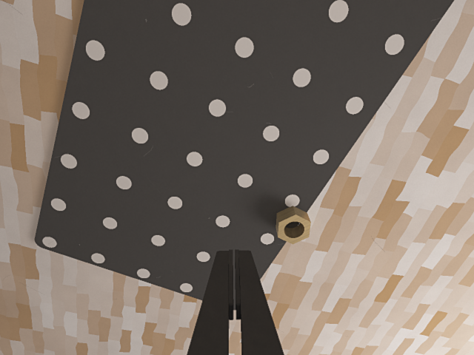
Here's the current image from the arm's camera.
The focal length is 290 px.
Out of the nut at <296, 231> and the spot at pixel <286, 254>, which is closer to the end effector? the nut at <296, 231>
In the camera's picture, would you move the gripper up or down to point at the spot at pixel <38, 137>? up
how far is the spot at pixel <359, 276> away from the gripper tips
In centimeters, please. about 18.6 cm
